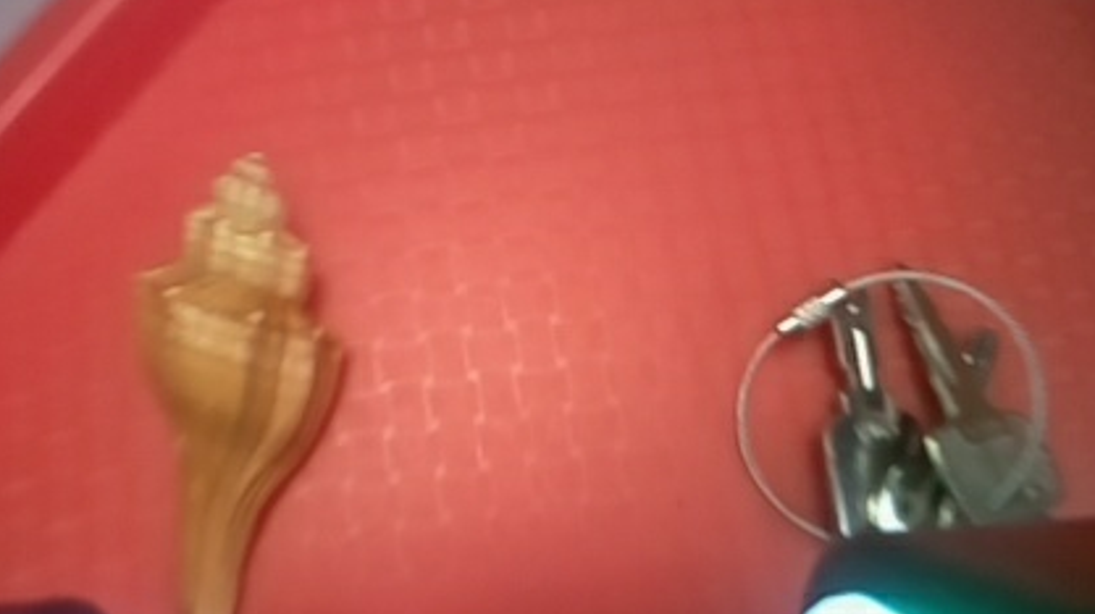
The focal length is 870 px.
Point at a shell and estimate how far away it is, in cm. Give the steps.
Position in the image: (242, 366)
Endpoints: (171, 420), (335, 395)
Apparent span = sqrt((335 - 171)^2 + (420 - 395)^2) = 166 px
True span ≈ 2.7 cm
Distance from the camera = focal length * true span / apparent span = 870 * 2.7 / 166 = 14.2 cm
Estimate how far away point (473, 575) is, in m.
0.15
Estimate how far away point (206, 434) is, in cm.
14.1
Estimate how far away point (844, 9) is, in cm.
17.5
